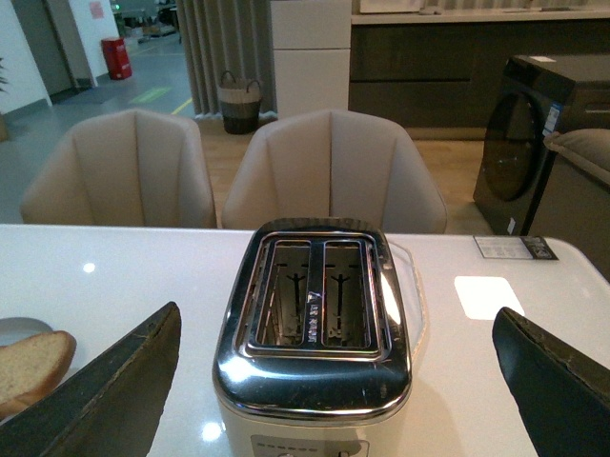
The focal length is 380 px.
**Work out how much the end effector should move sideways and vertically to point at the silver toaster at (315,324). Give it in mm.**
Approximately 0 mm to the left and 153 mm down.

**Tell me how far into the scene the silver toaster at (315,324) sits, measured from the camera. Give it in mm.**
I'd estimate 314 mm.

